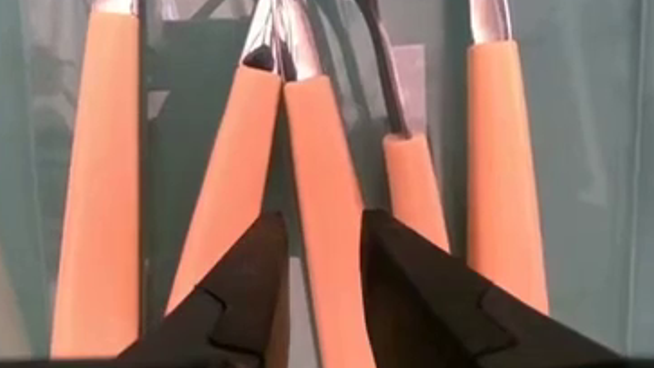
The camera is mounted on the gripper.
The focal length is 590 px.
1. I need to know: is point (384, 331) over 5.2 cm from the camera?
yes
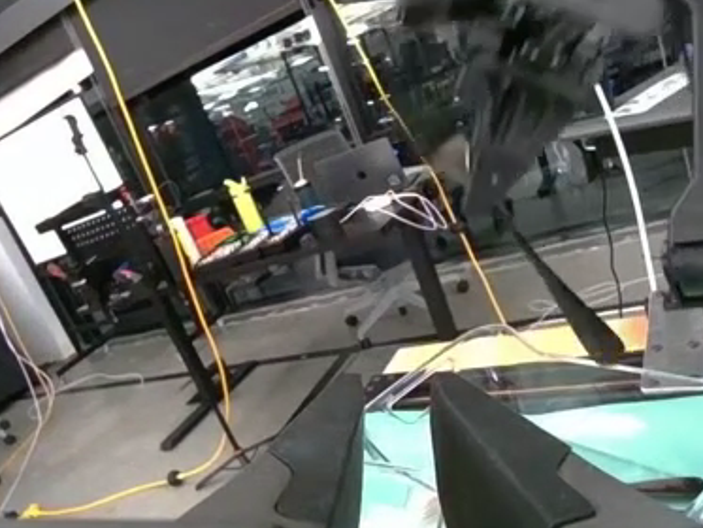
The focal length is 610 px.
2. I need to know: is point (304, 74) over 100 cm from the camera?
yes
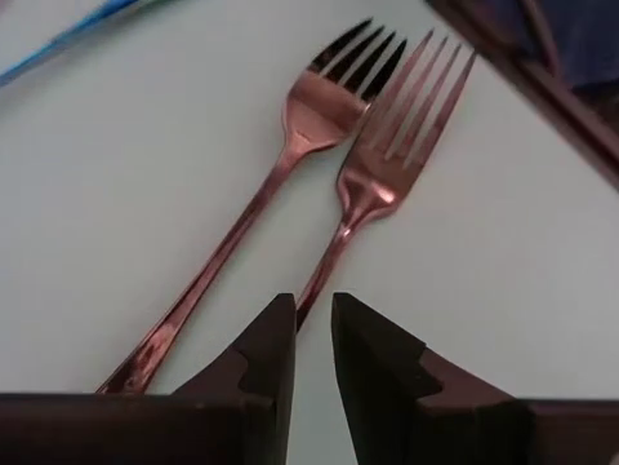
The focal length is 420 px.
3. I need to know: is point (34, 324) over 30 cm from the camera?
no
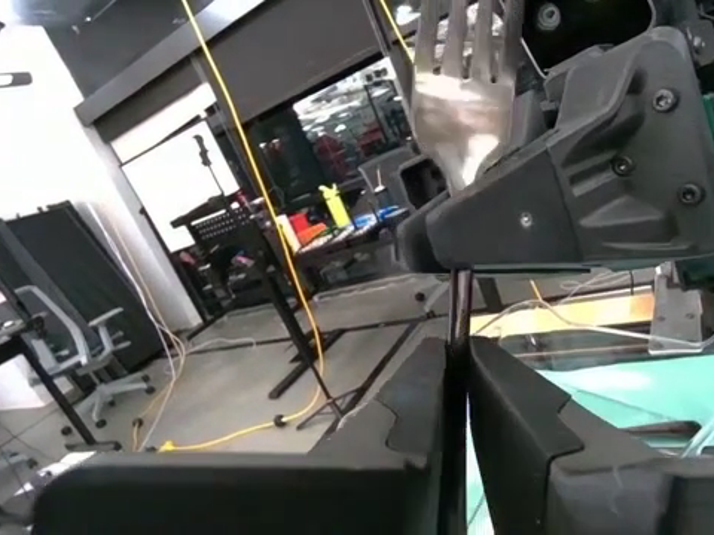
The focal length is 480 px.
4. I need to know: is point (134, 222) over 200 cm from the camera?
yes
